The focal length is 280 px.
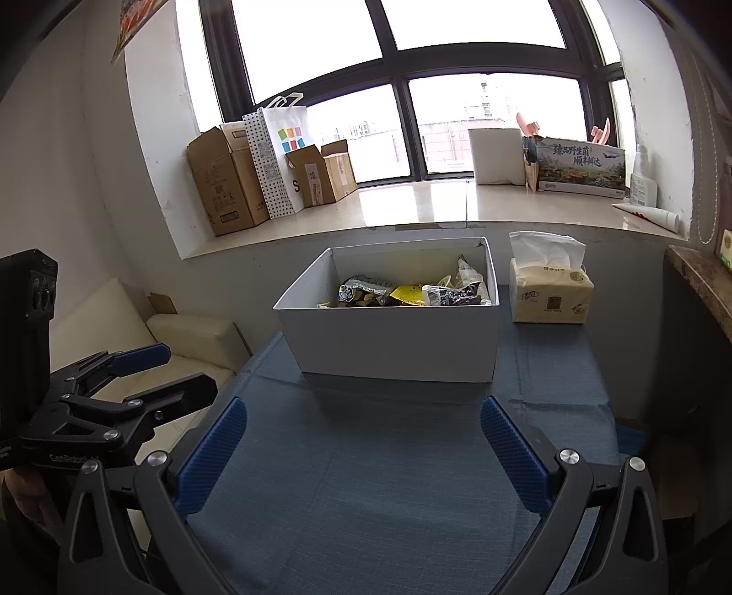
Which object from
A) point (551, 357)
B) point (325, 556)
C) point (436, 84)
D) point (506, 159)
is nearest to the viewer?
point (325, 556)

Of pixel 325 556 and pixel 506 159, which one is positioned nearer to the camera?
pixel 325 556

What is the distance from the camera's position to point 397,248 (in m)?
0.48

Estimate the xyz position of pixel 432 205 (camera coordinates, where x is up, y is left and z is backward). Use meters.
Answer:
(0.264, -0.170, -0.613)

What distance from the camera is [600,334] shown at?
0.47m

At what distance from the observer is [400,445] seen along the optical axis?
296 millimetres

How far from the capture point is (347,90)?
81.5 centimetres

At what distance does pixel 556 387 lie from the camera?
290mm

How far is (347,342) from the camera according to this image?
14.24 inches

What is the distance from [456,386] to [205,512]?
0.36m

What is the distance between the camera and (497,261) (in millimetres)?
493

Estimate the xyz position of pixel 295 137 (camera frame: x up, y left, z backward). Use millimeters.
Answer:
(657, 239, -861)

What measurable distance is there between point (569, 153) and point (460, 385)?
702mm

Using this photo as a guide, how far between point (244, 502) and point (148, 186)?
987mm

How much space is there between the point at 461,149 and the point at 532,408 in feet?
3.08

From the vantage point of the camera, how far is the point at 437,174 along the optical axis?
3.050ft

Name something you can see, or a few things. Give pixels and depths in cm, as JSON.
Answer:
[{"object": "blue tablecloth", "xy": [389, 480], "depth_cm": 26.1}, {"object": "tissue pack", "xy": [548, 293], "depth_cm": 35.6}, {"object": "white open box", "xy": [394, 340], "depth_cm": 33.5}, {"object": "cream sofa", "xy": [183, 338], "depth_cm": 98.2}]

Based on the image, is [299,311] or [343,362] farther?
[343,362]
